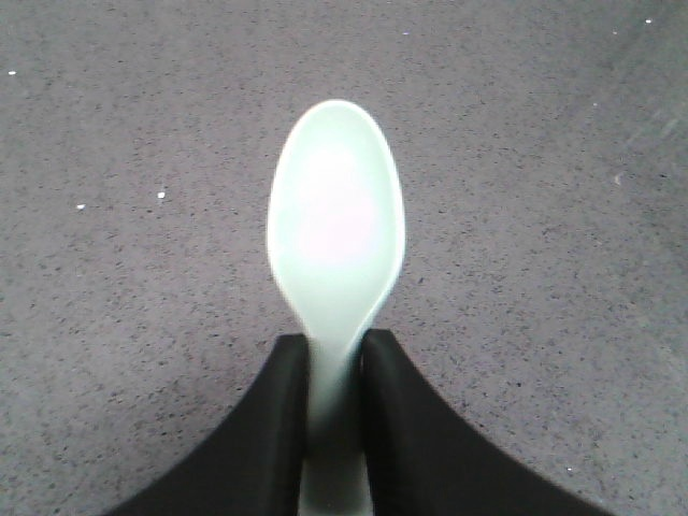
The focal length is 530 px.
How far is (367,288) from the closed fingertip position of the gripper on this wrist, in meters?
0.022

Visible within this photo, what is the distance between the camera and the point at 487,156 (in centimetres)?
48.5

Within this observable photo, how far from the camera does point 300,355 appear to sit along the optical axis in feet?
0.350

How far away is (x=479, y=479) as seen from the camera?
6.7 centimetres

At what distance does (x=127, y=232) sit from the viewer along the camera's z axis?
39.6cm

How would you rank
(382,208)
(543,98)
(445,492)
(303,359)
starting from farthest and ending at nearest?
(543,98), (382,208), (303,359), (445,492)

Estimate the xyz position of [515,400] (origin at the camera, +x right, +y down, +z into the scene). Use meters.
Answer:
(0.127, 0.112, 0.369)

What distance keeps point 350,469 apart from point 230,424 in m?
0.046

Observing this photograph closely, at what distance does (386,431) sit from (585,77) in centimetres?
57.3

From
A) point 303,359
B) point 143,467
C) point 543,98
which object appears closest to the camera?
point 303,359

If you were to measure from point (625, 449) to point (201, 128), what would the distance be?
0.399 meters

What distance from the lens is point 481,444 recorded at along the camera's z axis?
77 mm

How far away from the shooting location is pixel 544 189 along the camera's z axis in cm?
47.1

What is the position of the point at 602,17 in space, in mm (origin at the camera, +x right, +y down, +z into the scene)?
(317, -255, 627)

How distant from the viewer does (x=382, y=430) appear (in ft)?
0.310

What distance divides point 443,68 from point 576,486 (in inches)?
15.23

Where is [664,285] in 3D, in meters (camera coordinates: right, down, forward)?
(0.268, 0.039, 0.432)

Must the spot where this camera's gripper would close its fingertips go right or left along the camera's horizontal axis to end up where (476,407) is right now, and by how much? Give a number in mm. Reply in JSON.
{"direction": "right", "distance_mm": 98}

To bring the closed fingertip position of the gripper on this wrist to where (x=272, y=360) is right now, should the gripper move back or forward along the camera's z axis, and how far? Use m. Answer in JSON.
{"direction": "back", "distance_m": 0.018}

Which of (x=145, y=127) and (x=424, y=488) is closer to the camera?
(x=424, y=488)

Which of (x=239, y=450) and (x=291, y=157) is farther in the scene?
(x=291, y=157)

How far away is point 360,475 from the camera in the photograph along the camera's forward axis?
129 millimetres

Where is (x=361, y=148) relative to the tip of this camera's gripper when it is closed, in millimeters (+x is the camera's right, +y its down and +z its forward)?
(8, -53, 18)

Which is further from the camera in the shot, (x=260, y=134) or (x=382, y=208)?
(x=260, y=134)

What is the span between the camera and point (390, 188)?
0.439ft

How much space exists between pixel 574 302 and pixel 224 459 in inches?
15.70

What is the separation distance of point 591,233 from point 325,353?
0.397m
